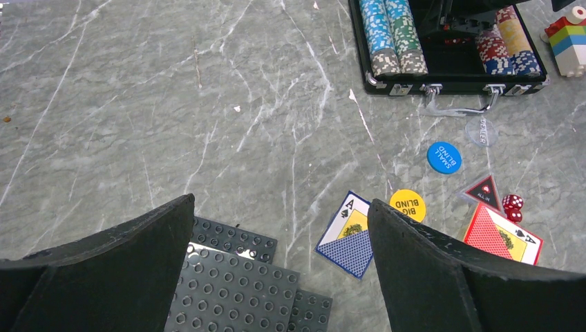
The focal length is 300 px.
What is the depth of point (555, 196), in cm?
43.2
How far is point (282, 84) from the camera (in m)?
0.461
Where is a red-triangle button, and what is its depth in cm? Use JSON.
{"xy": [483, 193], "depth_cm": 41.4}
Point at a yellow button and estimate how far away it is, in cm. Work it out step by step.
Pixel: (408, 205)
Edges: (393, 194), (426, 212)
Size in the image = √((426 − 393)² + (212 − 194)²) = 38 px
Physical size ≈ 4.9 cm
Depth = focal length × physical size / size in the image = 300 × 4.9 / 38 = 38.7 cm
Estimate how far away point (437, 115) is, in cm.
46.4
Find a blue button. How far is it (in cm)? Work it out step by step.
Pixel: (443, 156)
Edges: (427, 158), (461, 158)
Size in the image = 461 − 427 = 34 px
Physical size ≈ 5.2 cm
Depth = focal length × physical size / size in the image = 300 × 5.2 / 34 = 45.9 cm
